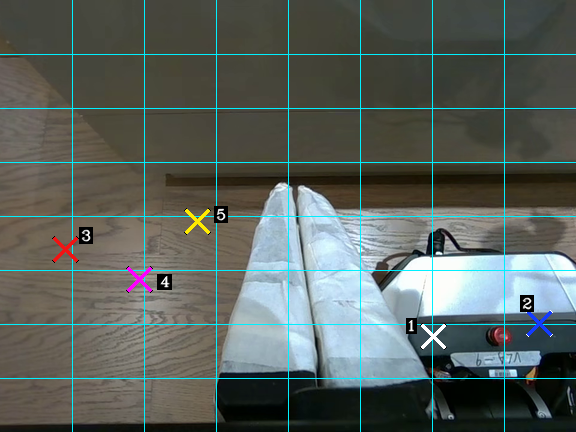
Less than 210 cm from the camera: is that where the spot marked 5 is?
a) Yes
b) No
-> a)
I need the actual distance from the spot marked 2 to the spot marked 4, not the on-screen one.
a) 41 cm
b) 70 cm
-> b)
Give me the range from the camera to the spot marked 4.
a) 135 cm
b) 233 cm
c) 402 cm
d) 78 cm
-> d)
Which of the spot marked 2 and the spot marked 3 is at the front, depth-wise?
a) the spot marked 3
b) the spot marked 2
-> b)
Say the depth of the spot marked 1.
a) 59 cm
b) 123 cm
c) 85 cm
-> a)
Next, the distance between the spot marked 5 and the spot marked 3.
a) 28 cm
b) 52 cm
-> a)
